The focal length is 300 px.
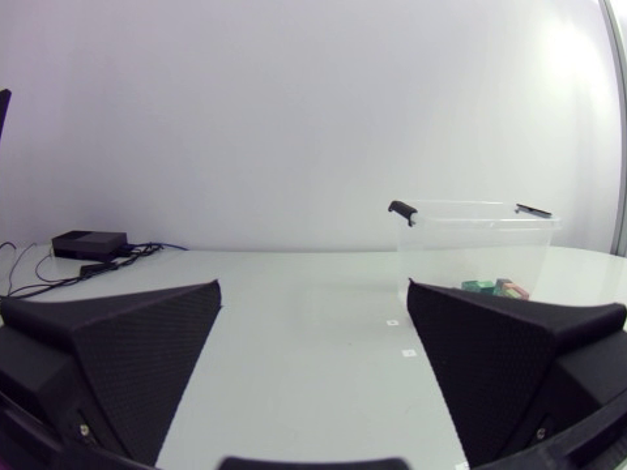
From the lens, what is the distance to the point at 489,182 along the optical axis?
0.792 m

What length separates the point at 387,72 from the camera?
0.698 meters

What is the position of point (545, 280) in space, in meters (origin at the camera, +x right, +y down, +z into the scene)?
(0.556, 0.121, 0.548)

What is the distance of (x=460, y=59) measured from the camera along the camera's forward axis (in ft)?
2.253

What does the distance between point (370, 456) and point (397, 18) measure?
940 millimetres

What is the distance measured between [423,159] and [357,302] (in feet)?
1.542

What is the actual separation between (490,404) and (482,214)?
0.569 meters

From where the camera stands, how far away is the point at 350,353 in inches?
14.89

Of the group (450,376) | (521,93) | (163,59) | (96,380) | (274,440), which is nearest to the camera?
(96,380)

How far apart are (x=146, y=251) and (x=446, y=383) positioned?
2.699 ft

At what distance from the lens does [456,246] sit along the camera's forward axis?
1.250 feet

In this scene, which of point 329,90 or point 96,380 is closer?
point 96,380

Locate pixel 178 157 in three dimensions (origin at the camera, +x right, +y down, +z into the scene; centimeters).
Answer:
(-37.4, -20.9, 73.7)

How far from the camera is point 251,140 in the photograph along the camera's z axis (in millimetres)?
737

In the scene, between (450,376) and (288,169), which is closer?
(450,376)

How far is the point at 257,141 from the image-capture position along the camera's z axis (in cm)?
73.8

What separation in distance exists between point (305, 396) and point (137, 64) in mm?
919

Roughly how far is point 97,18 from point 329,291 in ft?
3.656

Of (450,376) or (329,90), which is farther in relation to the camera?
(329,90)

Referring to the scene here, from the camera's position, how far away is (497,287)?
1.335ft

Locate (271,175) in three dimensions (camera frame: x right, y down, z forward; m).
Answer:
(-0.112, -0.156, 0.764)

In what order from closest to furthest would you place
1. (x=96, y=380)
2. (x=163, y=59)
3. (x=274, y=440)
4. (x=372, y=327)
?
(x=96, y=380), (x=274, y=440), (x=372, y=327), (x=163, y=59)

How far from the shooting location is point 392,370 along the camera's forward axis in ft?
1.110
